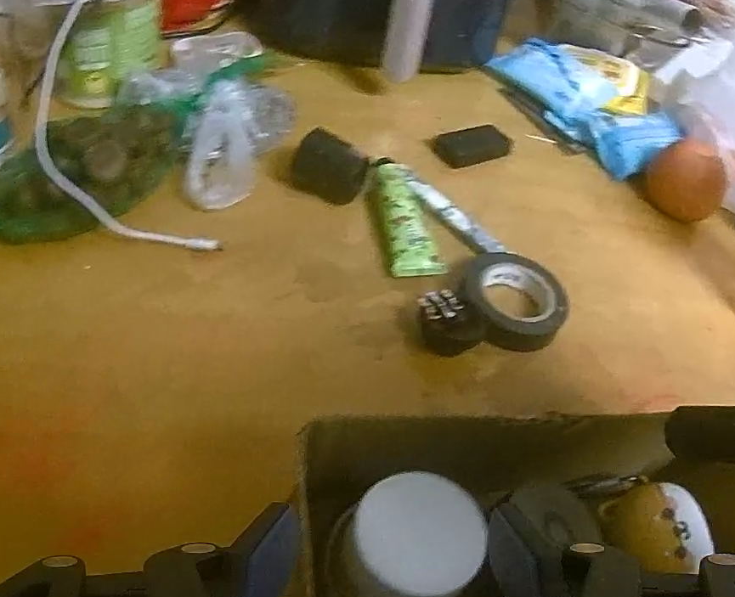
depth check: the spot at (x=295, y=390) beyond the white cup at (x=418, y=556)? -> Yes.
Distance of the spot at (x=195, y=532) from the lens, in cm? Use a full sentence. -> In this image, the depth of the spot at (x=195, y=532) is roughly 27.9 centimetres.
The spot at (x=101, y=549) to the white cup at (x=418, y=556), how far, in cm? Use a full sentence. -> distance from the spot at (x=101, y=549) to the white cup at (x=418, y=556) is roughly 15.3 centimetres
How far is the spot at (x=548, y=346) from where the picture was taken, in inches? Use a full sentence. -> The estimated depth of the spot at (x=548, y=346) from the camera is 15.8 inches.
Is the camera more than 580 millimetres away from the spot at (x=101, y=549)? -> No.
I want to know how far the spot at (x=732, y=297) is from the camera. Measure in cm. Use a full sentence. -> The spot at (x=732, y=297) is at a depth of 48.2 centimetres.
